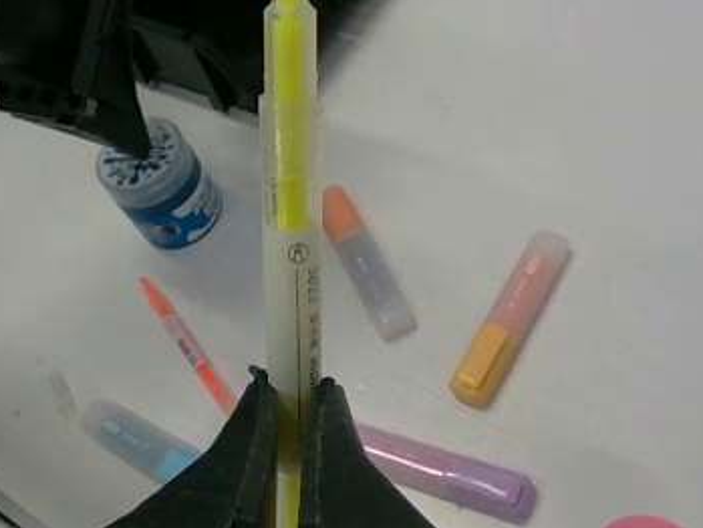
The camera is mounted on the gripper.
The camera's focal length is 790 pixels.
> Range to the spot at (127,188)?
51.5 cm
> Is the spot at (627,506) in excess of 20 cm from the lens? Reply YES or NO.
YES
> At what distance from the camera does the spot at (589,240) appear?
49.1 cm
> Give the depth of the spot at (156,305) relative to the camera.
54.3 cm
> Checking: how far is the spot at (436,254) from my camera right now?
51.2 cm
